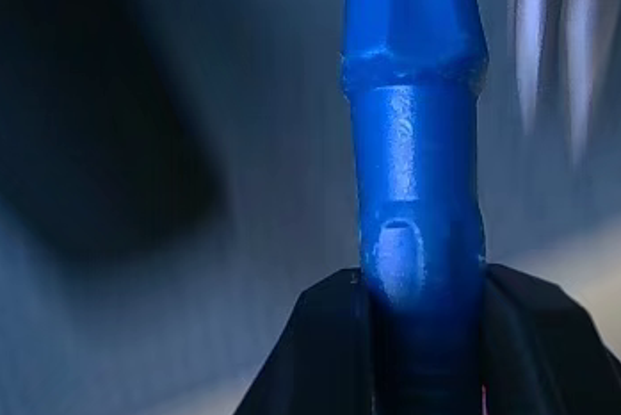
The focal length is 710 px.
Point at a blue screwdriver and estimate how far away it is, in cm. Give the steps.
Pixel: (413, 59)
Endpoints: (360, 254), (483, 253)
Apparent size = √((483 - 360)² + (254 - 253)²) = 123 px
Real size ≈ 1.6 cm
Depth = focal length · real size / apparent size = 710 · 1.6 / 123 = 9.2 cm
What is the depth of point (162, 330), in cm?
30.5
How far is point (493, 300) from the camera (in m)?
0.087
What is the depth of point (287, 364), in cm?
7.4
